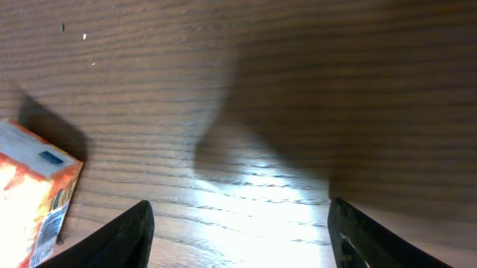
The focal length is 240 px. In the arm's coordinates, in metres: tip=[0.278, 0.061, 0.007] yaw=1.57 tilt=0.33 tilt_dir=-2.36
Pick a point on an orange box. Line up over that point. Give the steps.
Orange box: pixel (39, 168)
Going straight down, the gripper lands at: (246, 197)
Offset right in the image ≈ -0.097 m
Offset up in the image ≈ 0.013 m
Image right, in the arm's axes = (cos(yaw), sin(yaw)) = (cos(1.57), sin(1.57)) = (0.001, 1.000)
Image up, in the arm's axes = (-sin(yaw), cos(yaw)) = (-1.000, 0.001)
Move = offset right × image right + offset up × image up = -0.097 × (0.001, 1.000) + 0.013 × (-1.000, 0.001) = (-0.013, -0.097) m
New position = tip + move = (0.278, 0.061) + (-0.013, -0.097) = (0.265, -0.036) m
Length of the move = √((-0.013)² + (-0.097)²) = 0.098 m
Lined up already (within 0.02 m)? 0.098 ≥ 0.02, so no
